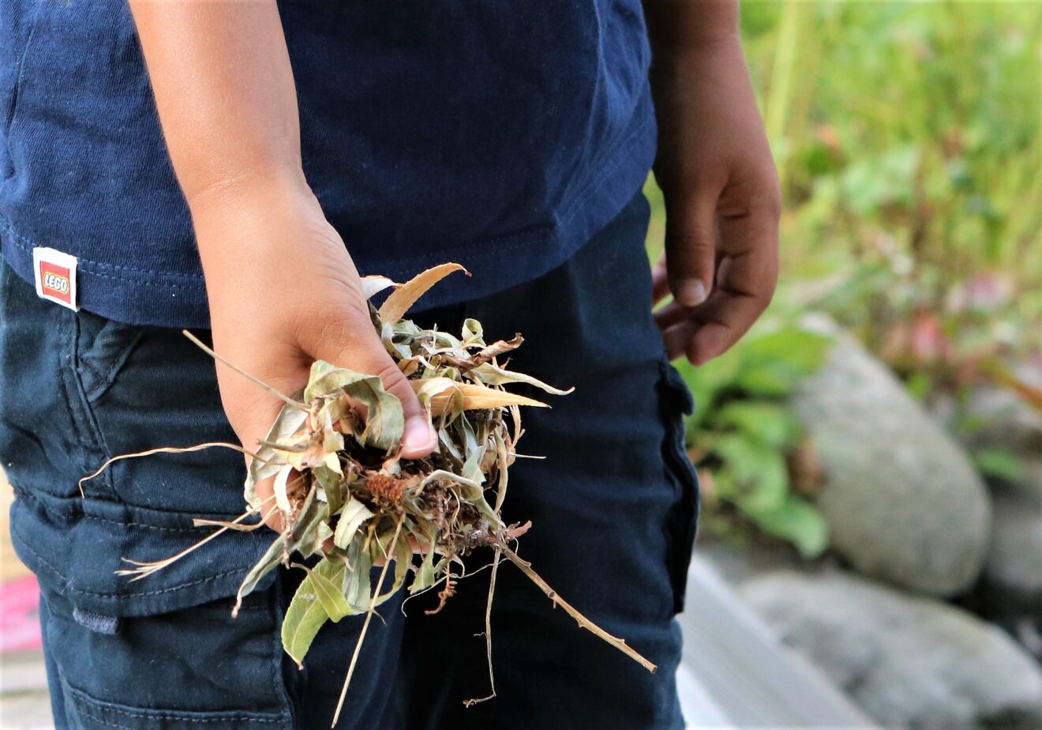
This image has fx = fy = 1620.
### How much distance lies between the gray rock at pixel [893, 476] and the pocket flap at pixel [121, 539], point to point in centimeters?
95.9cm

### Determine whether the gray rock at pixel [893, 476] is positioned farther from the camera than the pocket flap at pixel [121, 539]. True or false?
True

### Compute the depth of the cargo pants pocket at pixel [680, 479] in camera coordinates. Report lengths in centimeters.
69.1cm

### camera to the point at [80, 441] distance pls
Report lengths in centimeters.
56.0cm

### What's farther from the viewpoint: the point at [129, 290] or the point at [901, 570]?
The point at [901, 570]

